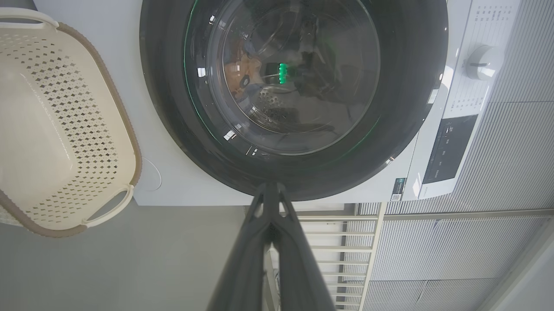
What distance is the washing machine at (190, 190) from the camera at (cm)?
around 48.6 cm
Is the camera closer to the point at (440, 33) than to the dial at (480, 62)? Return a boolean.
true
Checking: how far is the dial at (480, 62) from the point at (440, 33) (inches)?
around 4.5 in
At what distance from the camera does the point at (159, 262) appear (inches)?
around 24.4 in
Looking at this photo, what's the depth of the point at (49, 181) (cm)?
around 35.3 cm
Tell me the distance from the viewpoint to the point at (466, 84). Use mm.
around 330 mm
